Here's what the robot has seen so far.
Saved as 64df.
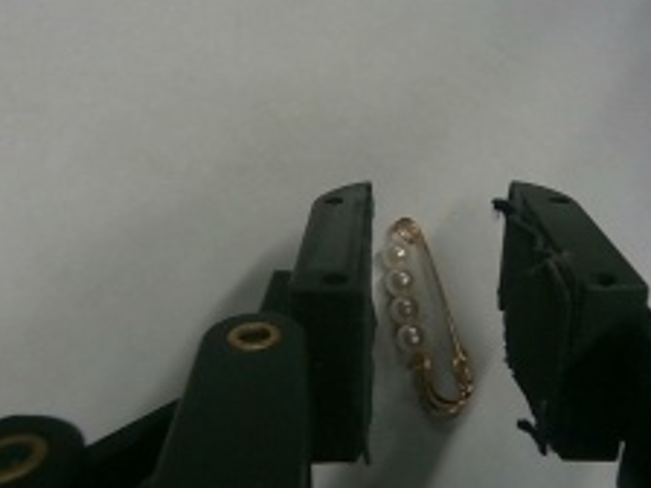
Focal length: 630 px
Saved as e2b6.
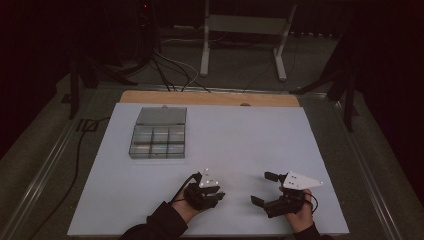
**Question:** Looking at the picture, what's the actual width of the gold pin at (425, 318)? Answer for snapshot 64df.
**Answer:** It measures about 1.2 centimeters.

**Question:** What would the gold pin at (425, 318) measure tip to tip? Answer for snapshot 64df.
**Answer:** My estimate is 3.7 centimeters.

